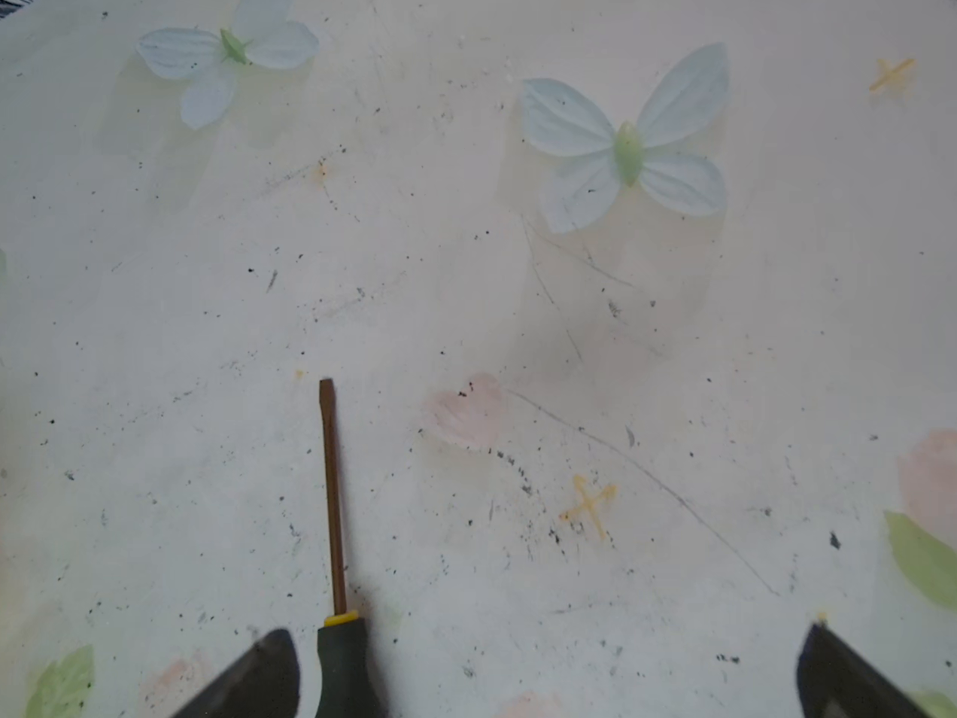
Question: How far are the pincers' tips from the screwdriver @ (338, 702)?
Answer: Around 14.1 cm.

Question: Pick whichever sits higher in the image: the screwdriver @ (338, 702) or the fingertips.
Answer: The fingertips.

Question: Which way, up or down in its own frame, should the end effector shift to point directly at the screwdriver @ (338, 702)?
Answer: Down.

